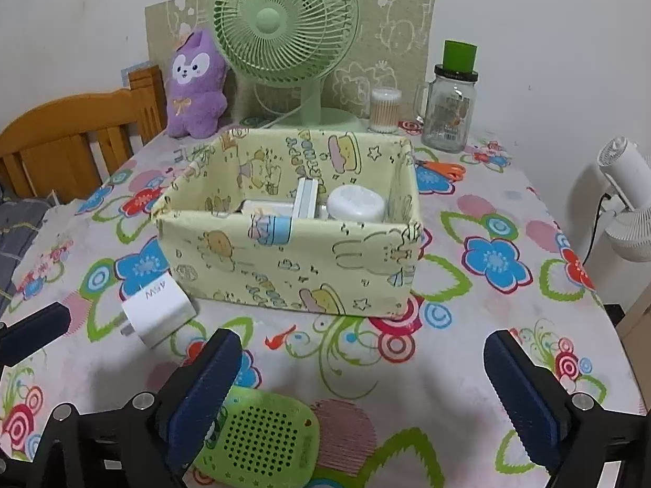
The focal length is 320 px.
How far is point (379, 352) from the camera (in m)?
0.243
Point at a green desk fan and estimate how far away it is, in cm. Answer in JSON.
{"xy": [286, 22], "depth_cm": 32.4}
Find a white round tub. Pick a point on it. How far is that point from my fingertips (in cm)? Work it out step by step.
Where the fingertips would meet: pixel (364, 334), depth ≈ 12.9 cm
White round tub: pixel (357, 203), depth ≈ 28.6 cm
Forward = object depth - fingertip depth = 28.6 - 12.9 = 15.7 cm
Right of the fingertips ≈ -0.5 cm
Down from the fingertips ≈ -7.3 cm
Straight-line distance = sqrt(forward^2 + right^2 + down^2) = sqrt(15.7^2 + (-0.5)^2 + (-7.3)^2) = 17.3 cm
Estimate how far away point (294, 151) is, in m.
0.322
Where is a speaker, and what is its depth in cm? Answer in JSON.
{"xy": [260, 447], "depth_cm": 17.2}
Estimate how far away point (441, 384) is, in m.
0.222
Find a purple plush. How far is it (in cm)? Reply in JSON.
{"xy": [197, 85], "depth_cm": 48.3}
